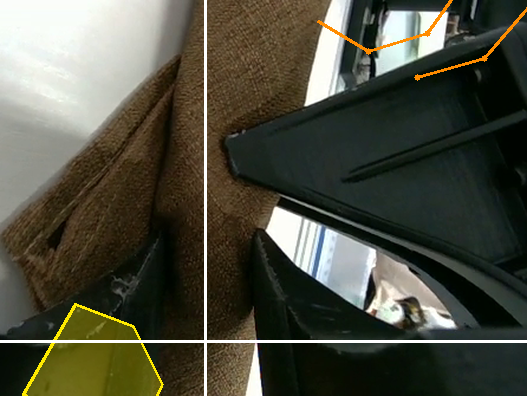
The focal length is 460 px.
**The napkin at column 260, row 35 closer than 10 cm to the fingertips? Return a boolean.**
true

